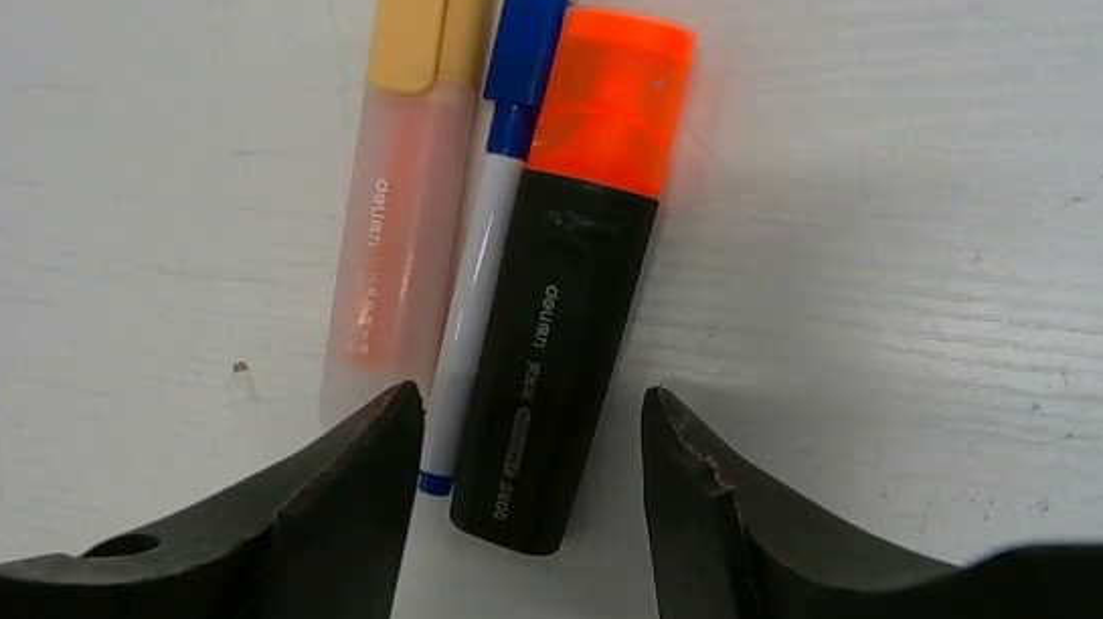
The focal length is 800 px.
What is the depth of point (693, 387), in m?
0.156
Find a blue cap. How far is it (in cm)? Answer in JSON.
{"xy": [533, 13], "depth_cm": 15.3}
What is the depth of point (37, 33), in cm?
20.0
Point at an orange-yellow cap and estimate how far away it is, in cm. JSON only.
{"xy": [614, 96], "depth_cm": 14.5}
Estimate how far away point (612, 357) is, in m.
0.153
